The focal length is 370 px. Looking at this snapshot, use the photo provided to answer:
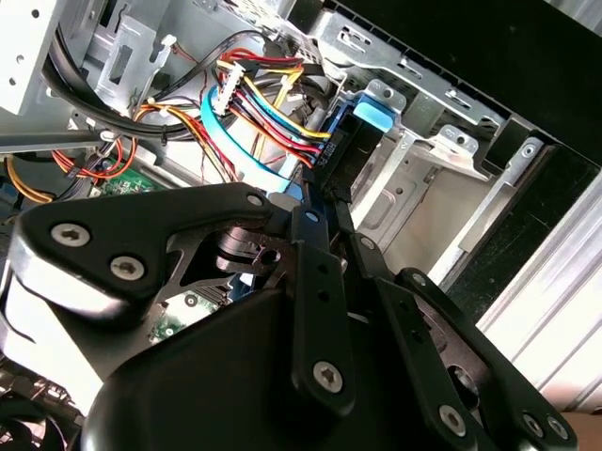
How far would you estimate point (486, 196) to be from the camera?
0.503 ft

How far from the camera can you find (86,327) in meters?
0.066

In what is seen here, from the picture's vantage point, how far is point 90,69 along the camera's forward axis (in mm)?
309

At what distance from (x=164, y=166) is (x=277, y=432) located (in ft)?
1.018

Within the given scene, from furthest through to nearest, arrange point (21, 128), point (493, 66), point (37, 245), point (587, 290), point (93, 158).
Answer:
point (587, 290) > point (93, 158) > point (21, 128) > point (493, 66) > point (37, 245)

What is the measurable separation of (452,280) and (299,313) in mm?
105

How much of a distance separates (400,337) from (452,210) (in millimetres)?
150

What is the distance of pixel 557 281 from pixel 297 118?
0.273m

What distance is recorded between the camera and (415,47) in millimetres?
136

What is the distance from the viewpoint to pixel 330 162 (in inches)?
6.47

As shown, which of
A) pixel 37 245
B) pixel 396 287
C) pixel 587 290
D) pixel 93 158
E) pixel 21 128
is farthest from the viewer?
pixel 587 290

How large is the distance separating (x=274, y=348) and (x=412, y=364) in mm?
28

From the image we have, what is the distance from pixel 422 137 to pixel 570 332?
0.300 meters

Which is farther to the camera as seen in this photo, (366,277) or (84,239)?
(366,277)

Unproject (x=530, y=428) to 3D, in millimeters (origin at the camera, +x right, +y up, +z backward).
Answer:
(48, -43, -76)

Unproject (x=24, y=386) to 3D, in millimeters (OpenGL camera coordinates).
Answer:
(-257, -153, -345)

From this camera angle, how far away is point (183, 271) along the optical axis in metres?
0.098

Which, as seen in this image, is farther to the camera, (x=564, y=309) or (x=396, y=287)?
(x=564, y=309)

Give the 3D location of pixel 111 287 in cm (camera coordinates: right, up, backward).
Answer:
(-3.2, -1.1, -6.4)

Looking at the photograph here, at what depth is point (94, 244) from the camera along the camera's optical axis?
0.226 feet

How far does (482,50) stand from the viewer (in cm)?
13.4

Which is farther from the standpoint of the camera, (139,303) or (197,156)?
(197,156)

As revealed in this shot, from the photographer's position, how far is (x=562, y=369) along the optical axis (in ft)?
1.149
